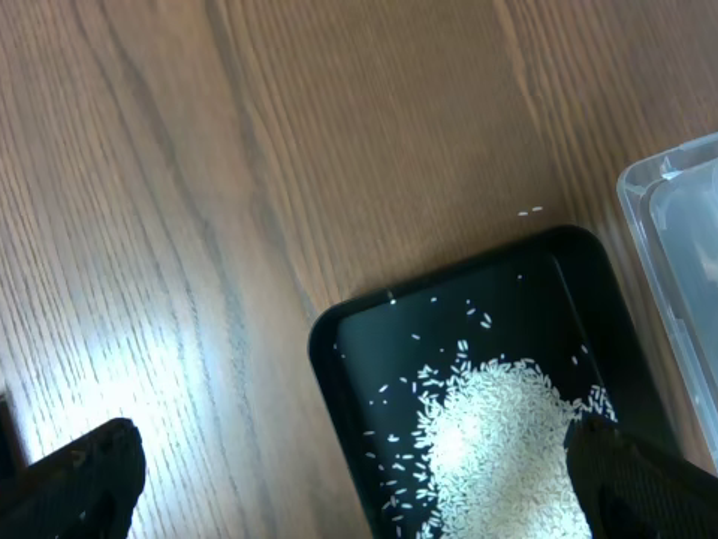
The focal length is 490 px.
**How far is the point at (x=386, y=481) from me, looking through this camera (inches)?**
12.1 in

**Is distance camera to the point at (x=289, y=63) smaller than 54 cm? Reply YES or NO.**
YES

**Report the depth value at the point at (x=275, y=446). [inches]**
12.1 in

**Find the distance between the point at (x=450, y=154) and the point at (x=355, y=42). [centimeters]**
10.1 cm

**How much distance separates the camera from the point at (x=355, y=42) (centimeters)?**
33.1 cm

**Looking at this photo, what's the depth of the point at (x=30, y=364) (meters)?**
0.299 m

